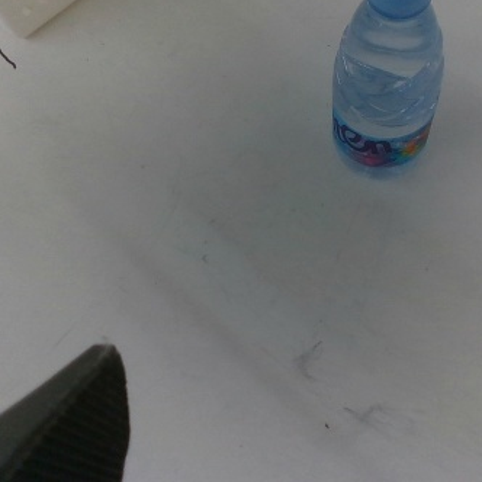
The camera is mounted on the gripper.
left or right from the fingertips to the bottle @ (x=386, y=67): right
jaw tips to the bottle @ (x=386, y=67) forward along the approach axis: 24.4 cm
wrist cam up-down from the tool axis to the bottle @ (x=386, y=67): 2.7 cm up
